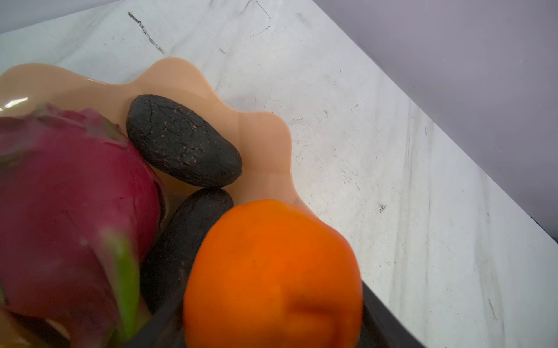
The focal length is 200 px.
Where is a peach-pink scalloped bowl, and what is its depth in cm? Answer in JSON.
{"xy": [109, 99], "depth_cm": 14.8}
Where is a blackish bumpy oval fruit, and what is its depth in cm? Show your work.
Location: (177, 141)
Opposite edges: (167, 173), (198, 115)
Apparent span = √((198 - 167)² + (173 - 115)²) = 66 px
Actual span ≈ 4.6 cm
Distance = focal length × actual span / apparent span = 200 × 4.6 / 66 = 13.9 cm
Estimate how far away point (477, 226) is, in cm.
27.3
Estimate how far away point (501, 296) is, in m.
0.244
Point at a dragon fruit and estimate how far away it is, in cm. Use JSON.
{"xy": [82, 202], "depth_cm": 9.2}
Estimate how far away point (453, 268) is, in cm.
24.0
